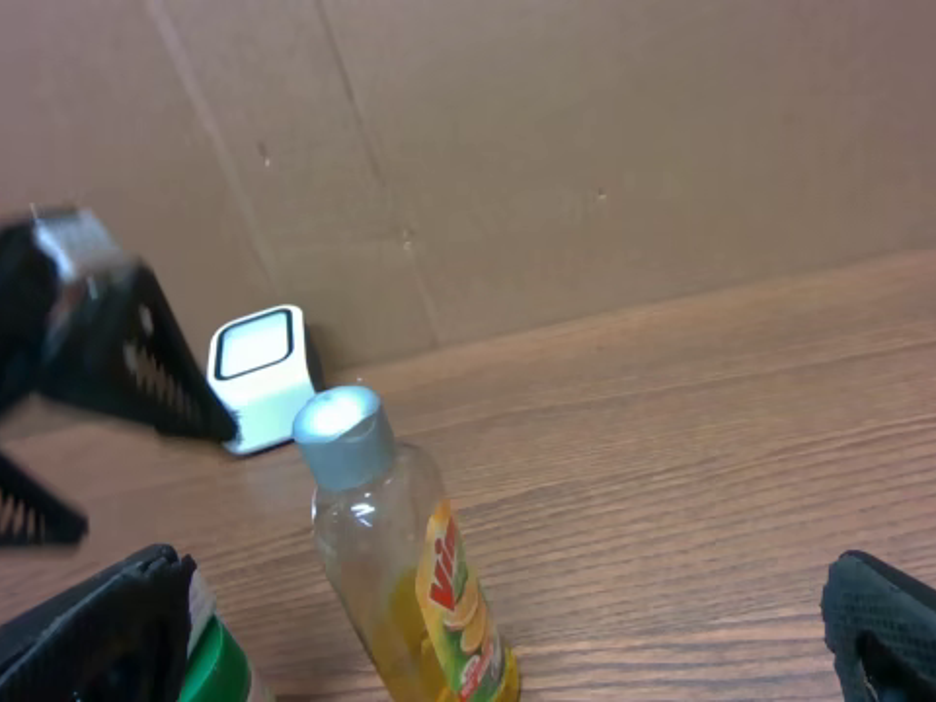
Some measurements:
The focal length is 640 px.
<question>Give me the fingertip distance to the bottle at <400, 574>. Reply in plain English.</question>
<answer>I estimate 0.141 m.</answer>
